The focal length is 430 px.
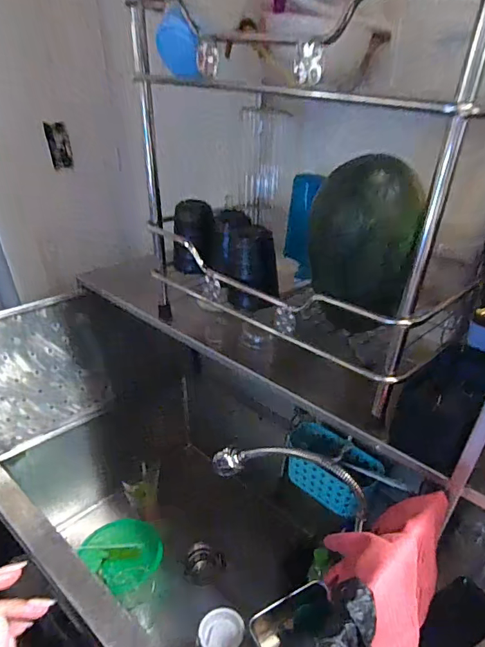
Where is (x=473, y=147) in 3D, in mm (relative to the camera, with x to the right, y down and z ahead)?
(307, -226, 586)

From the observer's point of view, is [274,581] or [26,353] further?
[274,581]

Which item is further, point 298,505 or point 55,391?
point 298,505

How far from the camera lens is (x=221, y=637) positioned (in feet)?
2.084

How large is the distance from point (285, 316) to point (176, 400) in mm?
734

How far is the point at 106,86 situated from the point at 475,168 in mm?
914

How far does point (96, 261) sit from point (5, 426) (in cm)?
51.1

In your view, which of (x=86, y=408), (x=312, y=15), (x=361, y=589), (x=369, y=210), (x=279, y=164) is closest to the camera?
(x=361, y=589)

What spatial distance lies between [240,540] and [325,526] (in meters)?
0.246

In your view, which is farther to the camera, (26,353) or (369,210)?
(26,353)

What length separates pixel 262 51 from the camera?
672 mm

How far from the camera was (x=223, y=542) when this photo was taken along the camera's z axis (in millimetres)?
1123

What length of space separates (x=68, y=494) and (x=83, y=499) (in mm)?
51

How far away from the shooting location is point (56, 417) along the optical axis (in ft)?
3.254

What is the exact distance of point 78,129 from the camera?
1149 mm

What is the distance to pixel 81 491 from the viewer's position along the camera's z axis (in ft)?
3.620

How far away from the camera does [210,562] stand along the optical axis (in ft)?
3.344

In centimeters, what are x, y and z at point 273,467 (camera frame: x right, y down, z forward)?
(8.7, 41.2, 115.6)

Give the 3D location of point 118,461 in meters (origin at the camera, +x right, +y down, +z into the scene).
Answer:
(-0.328, 0.378, 1.137)

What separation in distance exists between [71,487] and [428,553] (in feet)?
3.015

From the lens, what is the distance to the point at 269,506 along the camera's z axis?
113.1 cm

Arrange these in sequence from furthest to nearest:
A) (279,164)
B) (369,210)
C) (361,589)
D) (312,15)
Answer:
(279,164) > (312,15) > (369,210) > (361,589)

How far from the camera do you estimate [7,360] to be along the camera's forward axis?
2.991 feet
